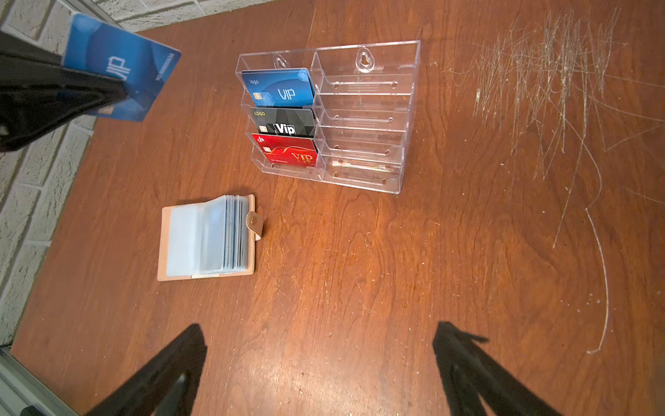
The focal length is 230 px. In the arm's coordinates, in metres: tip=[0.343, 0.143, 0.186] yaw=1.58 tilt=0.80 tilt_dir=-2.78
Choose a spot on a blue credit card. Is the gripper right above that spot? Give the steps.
Blue credit card: at (275, 87)
Where the gripper would land: (376, 298)
Gap right in the picture ~ -0.094 m
Gap up in the picture ~ 0.219 m
Picture right, in the arm's axes = (cos(yaw), sin(yaw)) = (cos(1.58), sin(1.58)) = (-0.009, 1.000)
Picture up, in the arm's axes = (-sin(yaw), cos(yaw)) = (-1.000, -0.009)
Move = gap right * picture right + gap up * picture up = -0.094 * (-0.009, 1.000) + 0.219 * (-1.000, -0.009) = (-0.218, -0.096) m
Target = tip + move = (0.343, 0.143) + (-0.218, -0.096) = (0.125, 0.047) m
Distance to move = sqrt((-0.218)**2 + (-0.096)**2) = 0.238 m
Lined up (within 0.02 m)? 0.238 >= 0.02, so no
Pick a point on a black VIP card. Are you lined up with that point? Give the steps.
Black VIP card: at (282, 122)
Where the gripper would land: (376, 298)
Gap right in the picture ~ -0.095 m
Gap up in the picture ~ 0.190 m
Picture right, in the arm's axes = (cos(yaw), sin(yaw)) = (cos(1.58), sin(1.58)) = (-0.009, 1.000)
Picture up, in the arm's axes = (-sin(yaw), cos(yaw)) = (-1.000, -0.009)
Move = gap right * picture right + gap up * picture up = -0.095 * (-0.009, 1.000) + 0.190 * (-1.000, -0.009) = (-0.189, -0.097) m
Target = tip + move = (0.343, 0.143) + (-0.189, -0.097) = (0.154, 0.046) m
Distance to move = sqrt((-0.189)**2 + (-0.097)**2) = 0.212 m
Lined up (within 0.02 m)? 0.212 >= 0.02, so no
